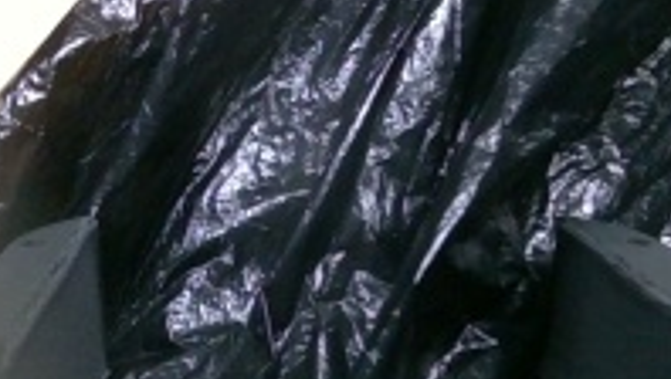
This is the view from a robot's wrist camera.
- The bag located at (425, 160) is how far from the camera? Answer in cm. Digits only.
= 10.7
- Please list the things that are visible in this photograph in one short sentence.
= A crumpled sheet of shiny black plastic, two dark gripper fingers and a pale area in the upper left corner are visible.
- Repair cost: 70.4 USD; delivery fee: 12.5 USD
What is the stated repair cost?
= 70.4 USD
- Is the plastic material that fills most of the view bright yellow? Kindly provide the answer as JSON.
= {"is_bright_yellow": false, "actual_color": "black"}
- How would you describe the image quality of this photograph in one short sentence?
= The image is rather soft and low in resolution, with bright reflections from the light.
- What's the depth to point (371, 204)? Answer in cm. Digits only.
= 10.2
- How far does point (333, 25) lie from the point of view of this shot? Answer in cm. Digits only.
= 11.6
